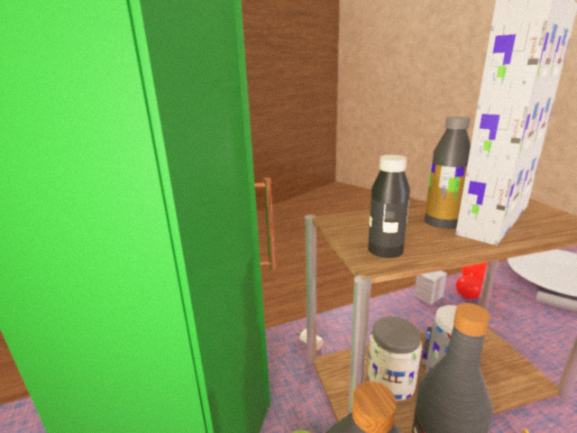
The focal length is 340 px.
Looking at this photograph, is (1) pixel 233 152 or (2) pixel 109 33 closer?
(2) pixel 109 33

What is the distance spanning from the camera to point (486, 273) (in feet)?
2.349

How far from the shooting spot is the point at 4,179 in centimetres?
29.2

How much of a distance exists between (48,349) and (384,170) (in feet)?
1.383

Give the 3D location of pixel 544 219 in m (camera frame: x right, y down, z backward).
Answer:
(0.390, 0.005, -0.524)

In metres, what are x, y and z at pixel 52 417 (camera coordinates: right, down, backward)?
(-0.290, 0.246, -0.423)

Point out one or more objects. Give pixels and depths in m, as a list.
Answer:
- bottle [448, 174]: 0.476 m
- jar [395, 355]: 0.546 m

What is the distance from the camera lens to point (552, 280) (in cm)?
89.6

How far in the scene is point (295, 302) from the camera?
6.668ft

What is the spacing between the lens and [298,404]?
0.592m

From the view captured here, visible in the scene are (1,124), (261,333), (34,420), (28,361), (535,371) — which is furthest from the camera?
(535,371)

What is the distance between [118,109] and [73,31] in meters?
0.054

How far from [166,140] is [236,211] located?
0.154 meters

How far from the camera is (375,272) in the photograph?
0.402 metres

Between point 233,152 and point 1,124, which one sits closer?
point 1,124

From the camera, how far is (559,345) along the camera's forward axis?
2.281ft

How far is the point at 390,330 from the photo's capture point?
1.885 feet

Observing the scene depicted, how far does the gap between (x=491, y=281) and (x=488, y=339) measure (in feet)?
0.387
